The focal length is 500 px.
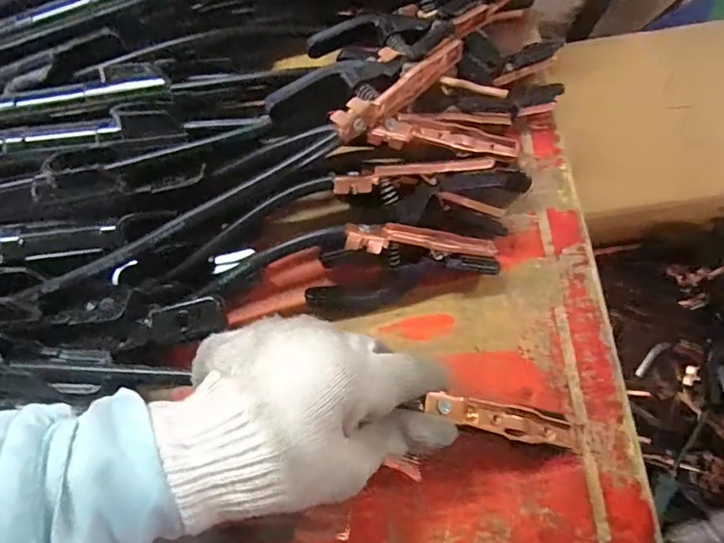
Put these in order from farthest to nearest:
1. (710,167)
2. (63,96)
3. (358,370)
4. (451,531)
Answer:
(710,167), (63,96), (451,531), (358,370)

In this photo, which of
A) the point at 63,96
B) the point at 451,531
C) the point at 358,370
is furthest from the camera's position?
the point at 63,96

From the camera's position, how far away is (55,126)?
299mm

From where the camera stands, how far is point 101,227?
289 mm

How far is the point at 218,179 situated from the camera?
30.3 centimetres

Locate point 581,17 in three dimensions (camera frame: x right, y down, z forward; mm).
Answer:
(239, -278, 545)

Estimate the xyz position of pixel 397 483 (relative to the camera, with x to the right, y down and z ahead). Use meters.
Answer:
(0.020, 0.121, 0.287)

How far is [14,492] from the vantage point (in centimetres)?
17.4

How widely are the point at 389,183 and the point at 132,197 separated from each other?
149mm

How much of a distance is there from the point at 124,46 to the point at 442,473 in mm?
337

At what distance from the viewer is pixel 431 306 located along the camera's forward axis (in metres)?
0.323

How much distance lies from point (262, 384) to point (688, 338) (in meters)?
0.524

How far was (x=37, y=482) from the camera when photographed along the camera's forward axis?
0.181 metres

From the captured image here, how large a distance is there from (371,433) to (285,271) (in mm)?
140

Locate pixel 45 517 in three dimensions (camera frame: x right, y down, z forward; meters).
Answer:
(-0.112, 0.087, 0.177)

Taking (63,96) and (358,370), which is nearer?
(358,370)

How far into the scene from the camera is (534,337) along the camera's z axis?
0.312 m

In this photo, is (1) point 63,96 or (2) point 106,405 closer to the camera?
(2) point 106,405

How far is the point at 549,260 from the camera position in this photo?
330 millimetres

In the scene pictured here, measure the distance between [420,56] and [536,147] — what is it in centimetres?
12.1

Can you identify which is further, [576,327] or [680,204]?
[680,204]

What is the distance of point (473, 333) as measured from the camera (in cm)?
31.6

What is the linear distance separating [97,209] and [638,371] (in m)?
0.576
